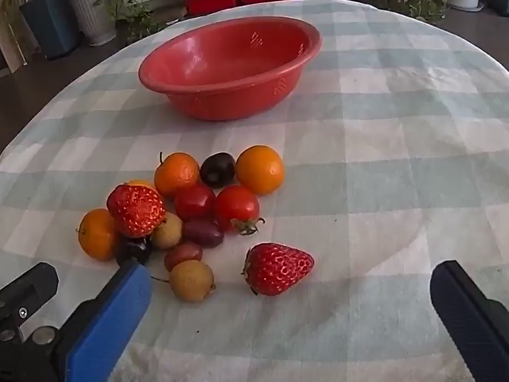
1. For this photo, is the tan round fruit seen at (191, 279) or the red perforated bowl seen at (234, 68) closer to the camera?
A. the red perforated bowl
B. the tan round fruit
B
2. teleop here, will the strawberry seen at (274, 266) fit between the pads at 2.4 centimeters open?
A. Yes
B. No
B
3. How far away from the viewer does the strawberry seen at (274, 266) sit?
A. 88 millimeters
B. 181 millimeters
B
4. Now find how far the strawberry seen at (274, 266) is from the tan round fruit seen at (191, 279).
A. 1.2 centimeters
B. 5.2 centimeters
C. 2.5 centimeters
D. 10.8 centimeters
B
